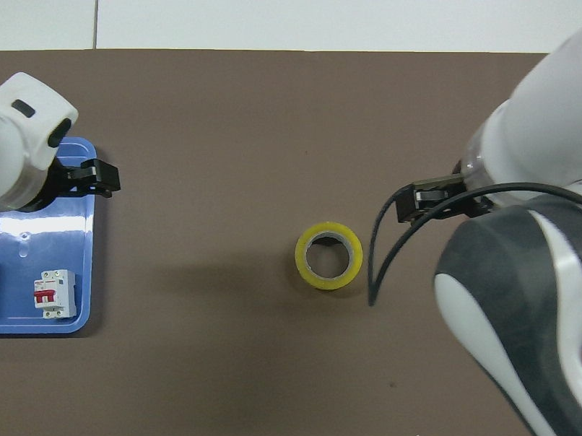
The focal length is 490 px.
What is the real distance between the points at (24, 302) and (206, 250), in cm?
32.0
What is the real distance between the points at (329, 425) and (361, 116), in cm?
54.1
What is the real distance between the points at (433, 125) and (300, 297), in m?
0.387
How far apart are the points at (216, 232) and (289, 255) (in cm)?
13.4
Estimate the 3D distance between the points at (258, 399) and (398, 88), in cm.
60.1
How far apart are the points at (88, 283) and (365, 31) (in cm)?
66.4
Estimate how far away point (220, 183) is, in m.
0.875
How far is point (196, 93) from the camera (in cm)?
88.8
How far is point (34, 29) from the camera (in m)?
0.914
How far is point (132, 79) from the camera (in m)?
0.892
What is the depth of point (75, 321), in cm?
81.6
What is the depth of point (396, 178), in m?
0.876
